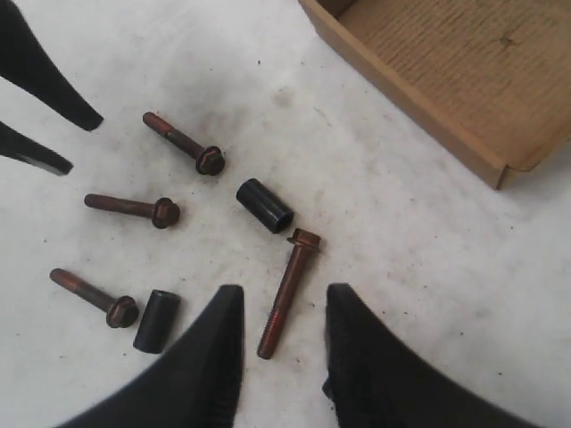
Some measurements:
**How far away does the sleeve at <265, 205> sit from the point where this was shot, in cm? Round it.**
The camera is 25cm from the sleeve at <265, 205>.

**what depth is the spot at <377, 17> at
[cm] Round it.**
Roughly 28cm from the viewpoint.

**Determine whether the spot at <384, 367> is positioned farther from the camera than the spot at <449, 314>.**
no

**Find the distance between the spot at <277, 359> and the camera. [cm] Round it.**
Around 24cm.

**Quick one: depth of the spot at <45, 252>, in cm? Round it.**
It's 31cm away.

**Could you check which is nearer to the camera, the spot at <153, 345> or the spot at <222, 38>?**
It looks like the spot at <153, 345> is nearer.

